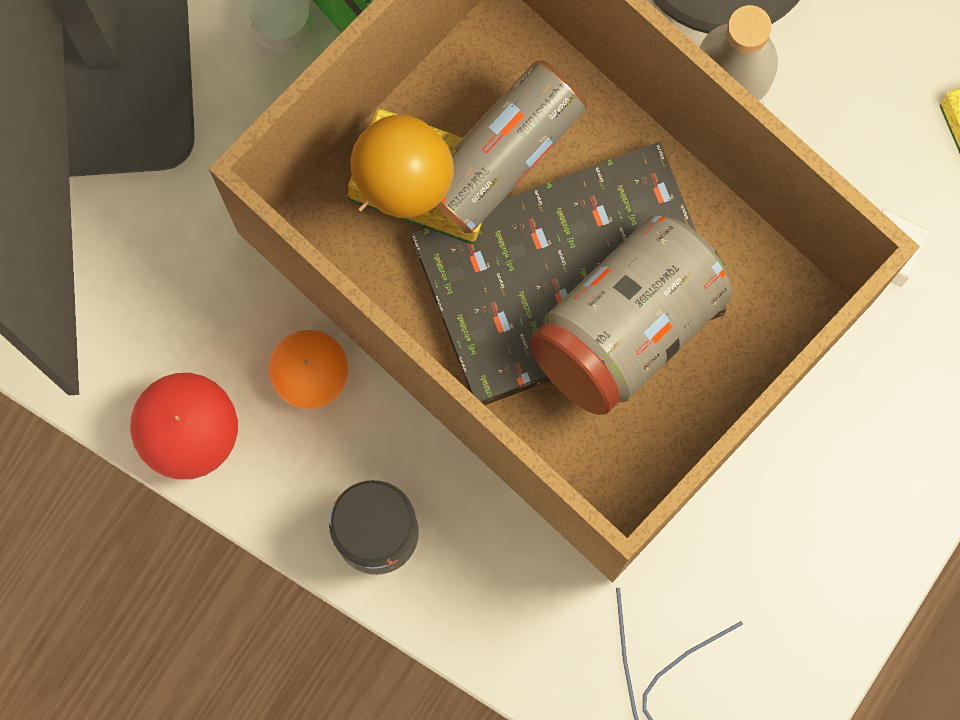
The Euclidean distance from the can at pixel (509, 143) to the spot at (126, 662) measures 3.0 feet.
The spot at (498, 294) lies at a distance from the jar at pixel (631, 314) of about 0.5 feet.
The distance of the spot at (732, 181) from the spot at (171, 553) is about 2.8 feet.
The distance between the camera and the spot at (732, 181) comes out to 6.7 feet.
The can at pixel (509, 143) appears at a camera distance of 6.3 feet.
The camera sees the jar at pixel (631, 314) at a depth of 6.2 feet.
